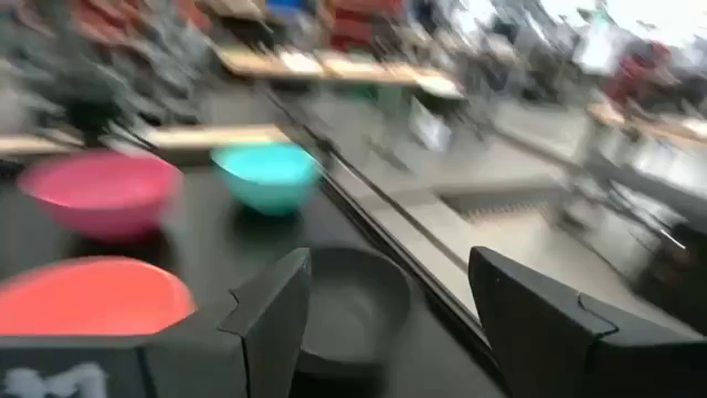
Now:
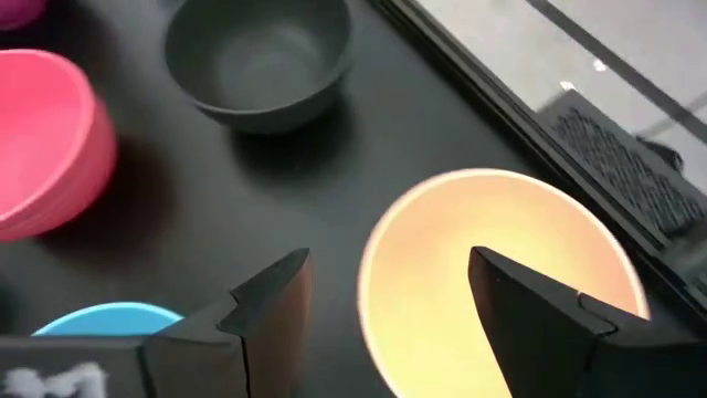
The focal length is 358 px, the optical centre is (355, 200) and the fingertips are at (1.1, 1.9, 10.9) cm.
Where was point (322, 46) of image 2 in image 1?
[380, 312]
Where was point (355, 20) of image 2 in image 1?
[413, 304]
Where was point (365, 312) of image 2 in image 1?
out of view
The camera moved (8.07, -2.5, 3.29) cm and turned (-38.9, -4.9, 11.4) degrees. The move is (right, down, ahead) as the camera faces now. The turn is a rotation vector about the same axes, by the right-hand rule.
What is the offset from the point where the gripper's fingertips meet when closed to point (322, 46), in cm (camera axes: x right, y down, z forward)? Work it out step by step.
Match in image 1: (380, 312)
Lens distortion: small
With the camera's turn undone = (380, 312) rotated by (38.9, 4.9, -11.4) degrees = (410, 49)
Parallax in x = 410 − 322 = 88 px
Pixels from centre = 410 − 355 = 55 px
Depth = (focal length × move right − pixels from centre × move ahead) / parallax = (358 × 8.07 − 55 × 3.29) / 88 = (2889.06 − 180.95) / 88 = 2708.11 / 88 = 30.8 cm
Right of the camera = (x − centre x) × depth / focal length = (322 − 355) × 30.8 / 358 = -2.8 cm
Down from the camera = (y − centre y) × depth / focal length = (46 − 200) × 30.8 / 358 = -13.2 cm
From the fingertips = (right, down, depth) − fingertips = (-2.8, -13.2, 30.8) − (1.1, 1.9, 10.9) = (-3.9, -15.1, 19.9) cm
Would closing now pinch that exact spot? no
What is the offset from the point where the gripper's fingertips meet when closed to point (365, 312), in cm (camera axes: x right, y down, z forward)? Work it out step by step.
Match in image 1: out of view, so can't triangulate
Depth by eye ≈ 18.3 cm
Right of the camera = (x − centre x) × depth / focal length = (365 − 355) × 18.3 / 358 = 0.5 cm
Down from the camera = (y − centre y) × depth / focal length = (312 − 200) × 18.3 / 358 = 5.7 cm
From the fingertips = (right, down, depth) − fingertips = (0.5, 5.7, 18.3) − (1.1, 1.9, 10.9) = (-0.6, 3.8, 7.4) cm
Would closing now pinch that exact spot? no
